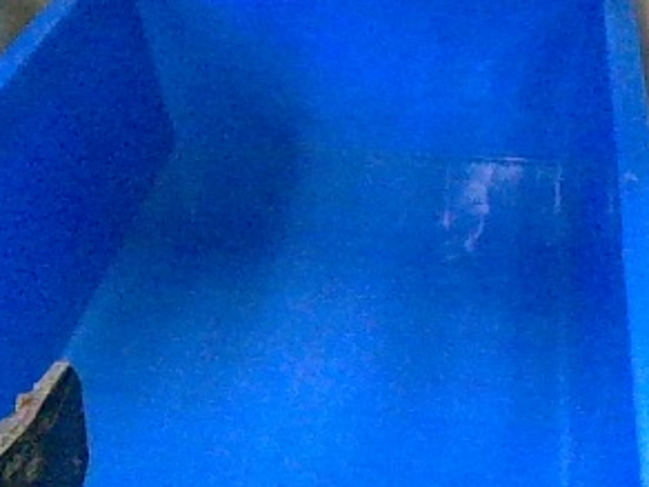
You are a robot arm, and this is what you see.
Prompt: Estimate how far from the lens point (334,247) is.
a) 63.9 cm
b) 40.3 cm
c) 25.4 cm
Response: a

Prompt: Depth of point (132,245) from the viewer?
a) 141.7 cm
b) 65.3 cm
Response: b

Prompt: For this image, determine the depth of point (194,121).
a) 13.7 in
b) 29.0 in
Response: b

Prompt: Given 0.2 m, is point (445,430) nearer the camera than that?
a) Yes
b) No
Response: b

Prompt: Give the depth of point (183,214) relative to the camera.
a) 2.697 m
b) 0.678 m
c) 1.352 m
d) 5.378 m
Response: b

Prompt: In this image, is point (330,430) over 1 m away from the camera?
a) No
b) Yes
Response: a

